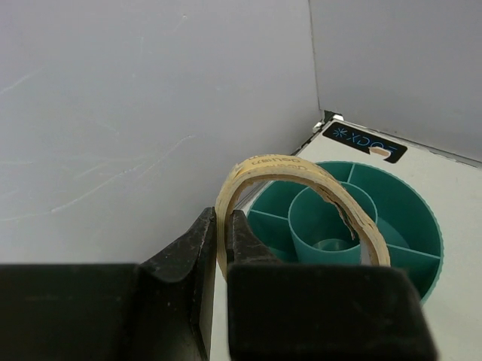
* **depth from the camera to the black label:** 0.414 m.
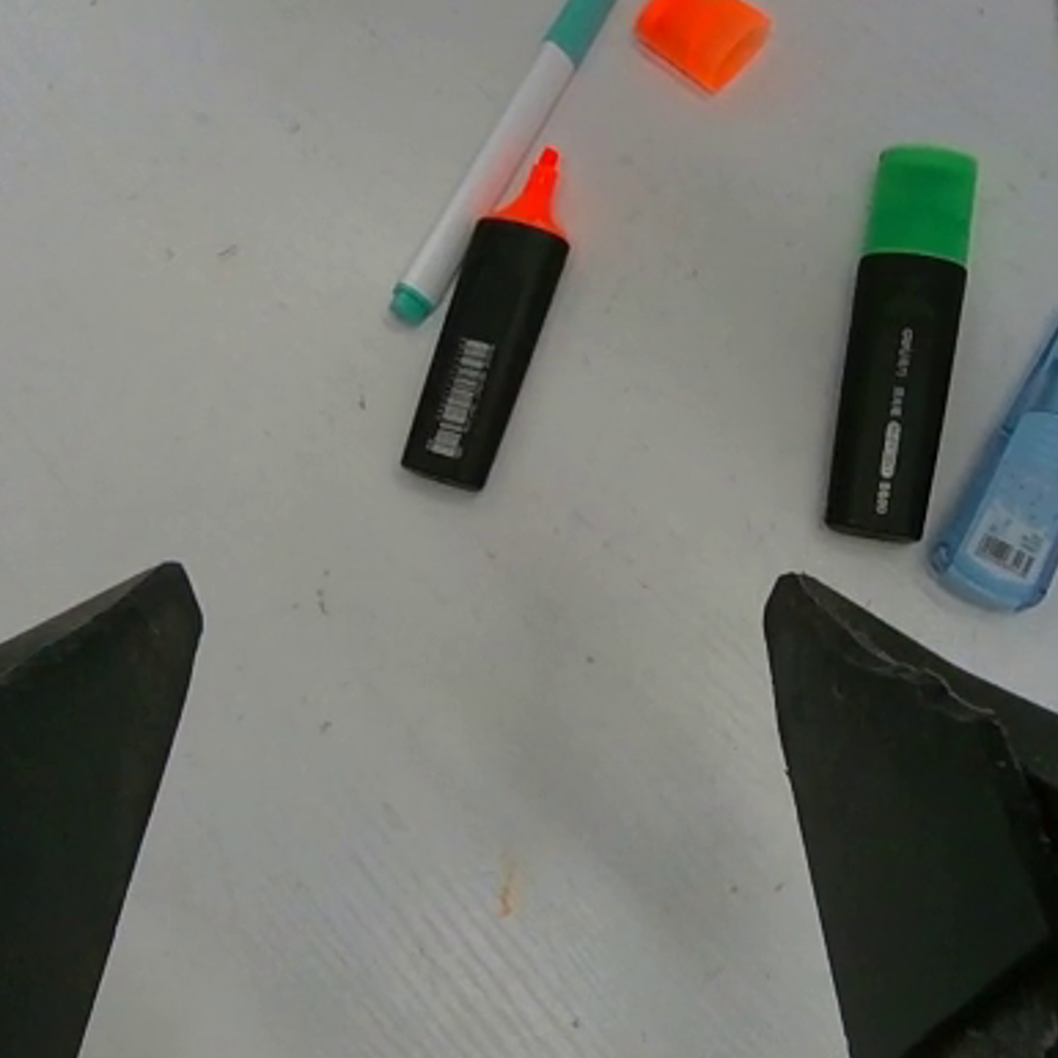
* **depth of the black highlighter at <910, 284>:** 0.274 m.
